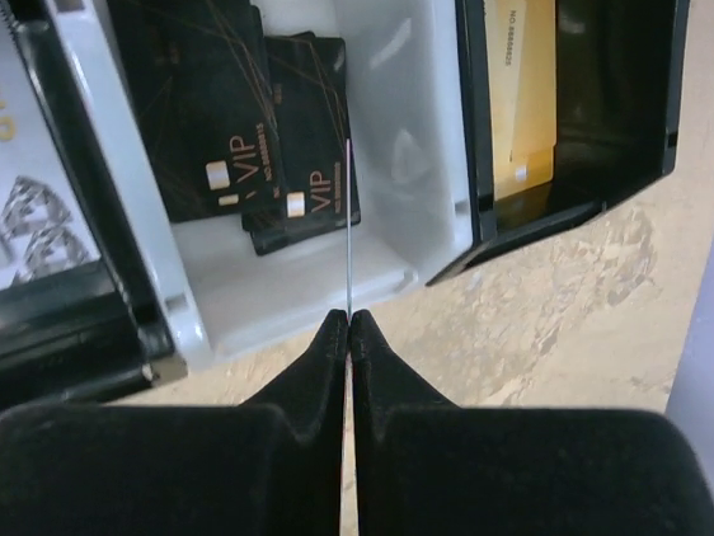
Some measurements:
**How far does the camera sit from pixel column 304, row 357?
(A) 11 cm (B) 7 cm (C) 17 cm**
A

**If I'm looking through this camera, how far away is pixel column 531, row 65?
(A) 57 cm (B) 27 cm**
B

**Please give distance of pixel column 112, row 296 from pixel column 301, row 85.
(A) 24 cm (B) 13 cm (C) 7 cm**
B

**How far is it from pixel column 158, row 200 over to pixel column 304, row 357?
(A) 7 cm (B) 4 cm (C) 5 cm**
A

**Report the point-to-point distance between pixel column 148, row 222 and pixel column 531, row 65.
(A) 6 cm (B) 22 cm (C) 11 cm (D) 42 cm**
B

